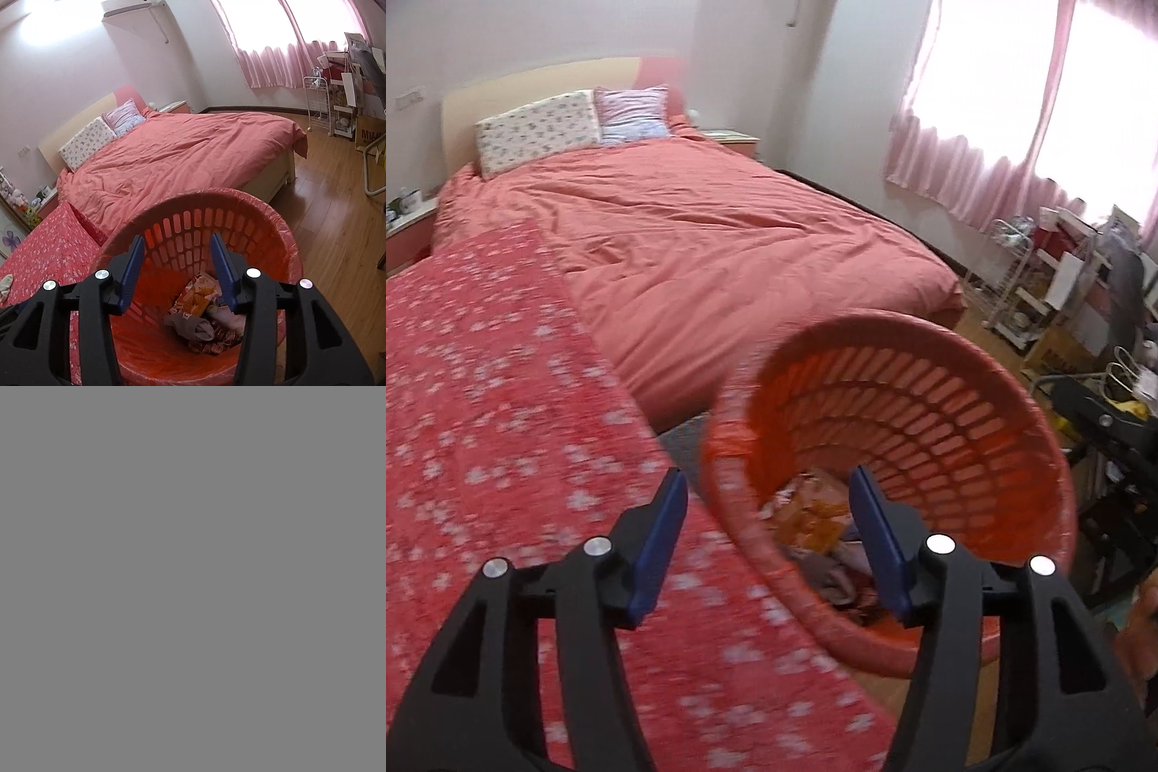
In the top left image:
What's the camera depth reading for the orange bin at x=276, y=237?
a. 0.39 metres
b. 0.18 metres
b

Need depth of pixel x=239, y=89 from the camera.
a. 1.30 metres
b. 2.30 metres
b

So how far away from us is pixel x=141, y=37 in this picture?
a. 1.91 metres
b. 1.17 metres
a

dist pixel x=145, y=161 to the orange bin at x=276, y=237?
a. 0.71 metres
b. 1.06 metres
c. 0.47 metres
b

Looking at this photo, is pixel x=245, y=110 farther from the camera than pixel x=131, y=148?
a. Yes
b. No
a

